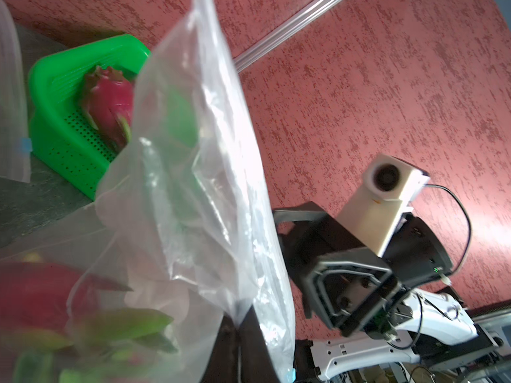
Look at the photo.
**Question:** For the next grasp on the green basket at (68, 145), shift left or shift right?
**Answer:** Left

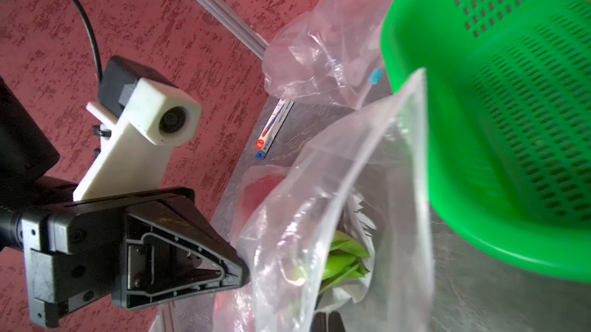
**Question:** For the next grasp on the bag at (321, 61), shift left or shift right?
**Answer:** Left

